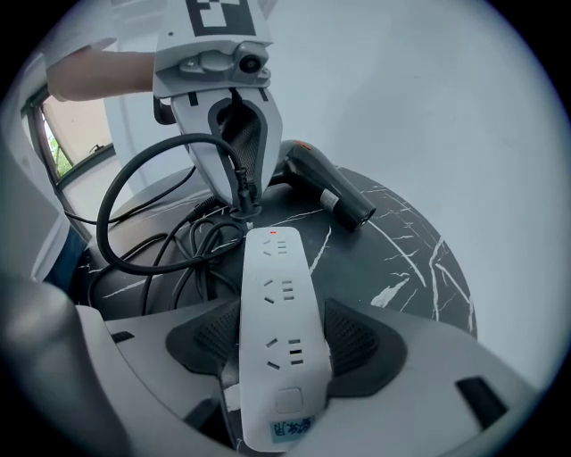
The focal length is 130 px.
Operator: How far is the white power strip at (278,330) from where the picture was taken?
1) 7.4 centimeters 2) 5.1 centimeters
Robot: 1
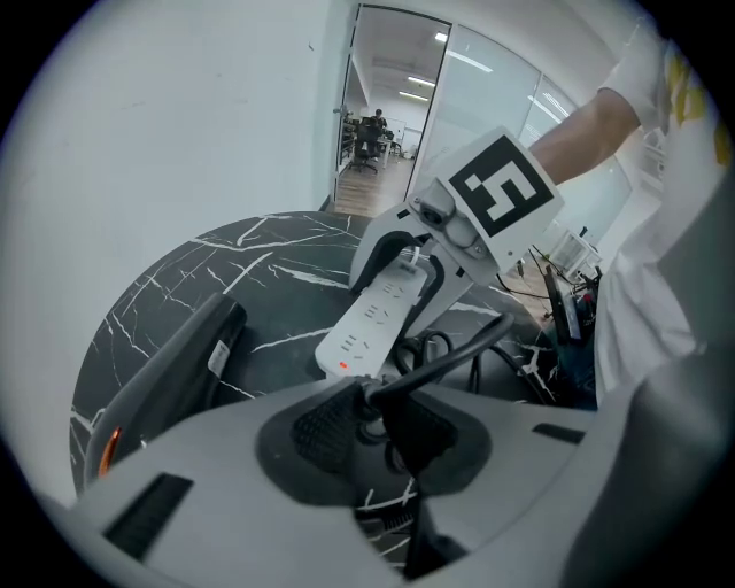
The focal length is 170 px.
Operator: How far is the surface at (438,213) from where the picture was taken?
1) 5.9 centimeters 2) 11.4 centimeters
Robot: 2
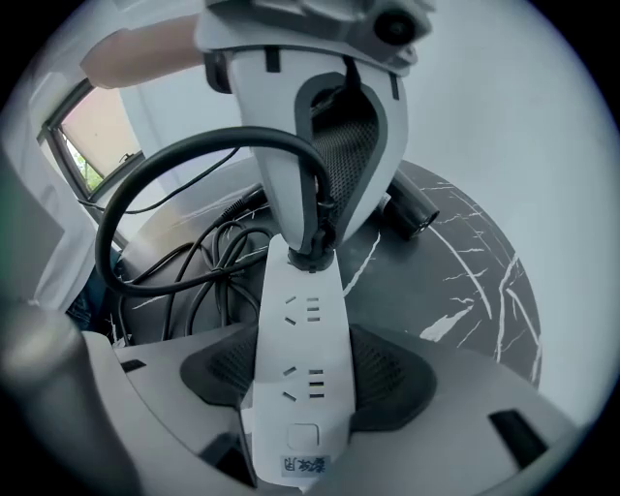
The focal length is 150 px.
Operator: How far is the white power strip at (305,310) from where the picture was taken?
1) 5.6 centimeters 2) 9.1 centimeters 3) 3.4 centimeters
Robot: 2
